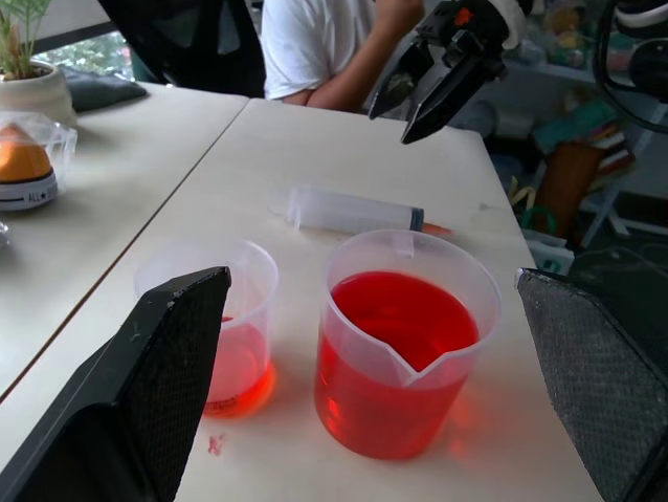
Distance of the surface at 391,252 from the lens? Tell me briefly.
The surface at 391,252 has a depth from the camera of 9.6 in.
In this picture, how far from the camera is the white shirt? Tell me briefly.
The camera sees the white shirt at a depth of 33.3 in.
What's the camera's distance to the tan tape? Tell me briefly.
I don't see the tan tape anywhere in the frame.
